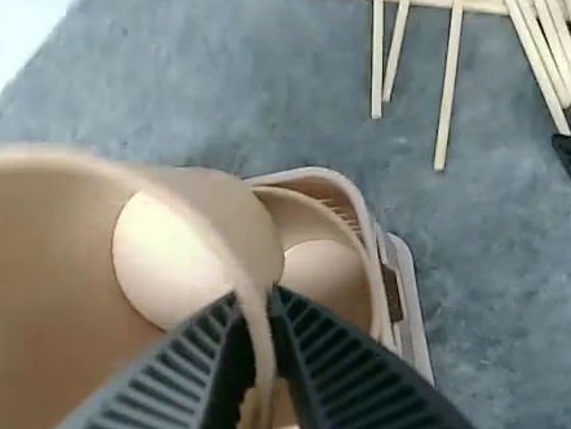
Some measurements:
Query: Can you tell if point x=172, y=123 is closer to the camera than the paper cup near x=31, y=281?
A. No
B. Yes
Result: A.
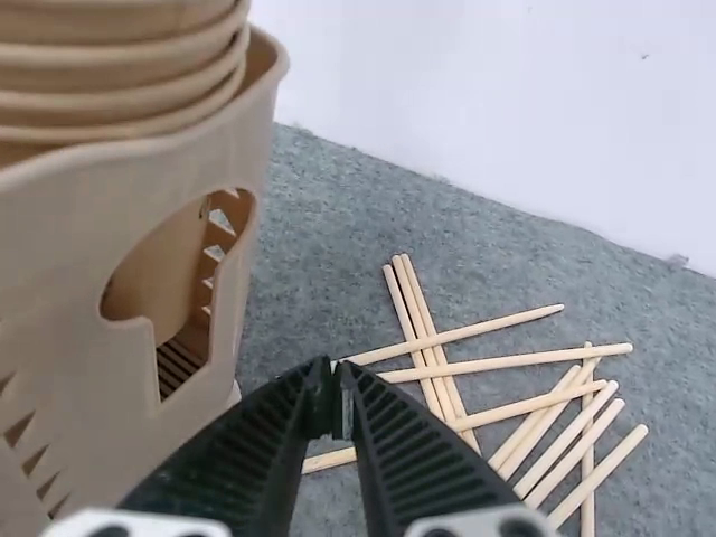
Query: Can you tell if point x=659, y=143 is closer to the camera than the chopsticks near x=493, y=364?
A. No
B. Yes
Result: A.
